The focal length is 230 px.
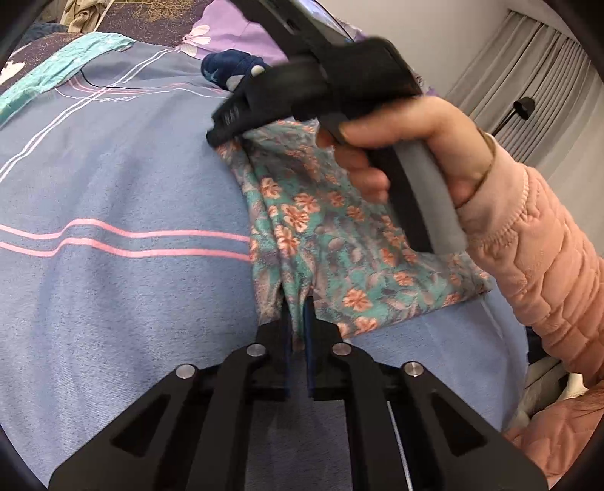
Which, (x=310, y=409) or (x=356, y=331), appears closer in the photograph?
(x=310, y=409)

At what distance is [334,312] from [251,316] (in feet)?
0.17

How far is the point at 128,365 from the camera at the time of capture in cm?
8.1

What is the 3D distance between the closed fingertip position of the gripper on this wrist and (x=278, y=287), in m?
0.02

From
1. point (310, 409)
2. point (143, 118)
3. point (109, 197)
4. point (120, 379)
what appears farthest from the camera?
point (143, 118)

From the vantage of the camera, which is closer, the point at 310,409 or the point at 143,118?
the point at 310,409

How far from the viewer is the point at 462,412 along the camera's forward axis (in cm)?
4.3

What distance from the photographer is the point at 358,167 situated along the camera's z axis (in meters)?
0.13

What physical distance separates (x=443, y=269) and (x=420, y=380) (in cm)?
21.2

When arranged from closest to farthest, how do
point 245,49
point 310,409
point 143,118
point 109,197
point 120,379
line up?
1. point 120,379
2. point 310,409
3. point 109,197
4. point 143,118
5. point 245,49

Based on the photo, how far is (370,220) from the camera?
0.21 m

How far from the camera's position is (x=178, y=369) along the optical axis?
67 mm

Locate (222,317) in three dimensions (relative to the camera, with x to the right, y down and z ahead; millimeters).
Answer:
(-44, 41, 123)

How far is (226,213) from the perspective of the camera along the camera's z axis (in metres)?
0.17

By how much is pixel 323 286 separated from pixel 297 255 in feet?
0.09

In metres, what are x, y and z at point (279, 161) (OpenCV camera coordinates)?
(-0.019, -0.077, 0.205)

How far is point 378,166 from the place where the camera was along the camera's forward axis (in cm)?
12.6

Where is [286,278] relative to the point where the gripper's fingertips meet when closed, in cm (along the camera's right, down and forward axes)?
(-0.7, -1.6, 0.1)

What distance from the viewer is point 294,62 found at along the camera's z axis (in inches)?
3.34

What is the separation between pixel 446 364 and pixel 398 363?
7.6cm

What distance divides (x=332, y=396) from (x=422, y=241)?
10.4 cm

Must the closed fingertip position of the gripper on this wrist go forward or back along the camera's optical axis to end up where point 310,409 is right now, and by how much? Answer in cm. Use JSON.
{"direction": "back", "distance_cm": 2.3}

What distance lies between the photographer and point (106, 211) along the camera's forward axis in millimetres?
126

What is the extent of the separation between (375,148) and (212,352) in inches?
5.64

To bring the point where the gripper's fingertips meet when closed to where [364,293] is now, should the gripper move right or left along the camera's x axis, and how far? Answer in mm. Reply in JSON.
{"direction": "right", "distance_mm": 48}

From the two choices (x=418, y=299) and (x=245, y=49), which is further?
(x=245, y=49)

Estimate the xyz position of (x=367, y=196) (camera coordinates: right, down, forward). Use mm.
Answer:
(42, -31, 139)
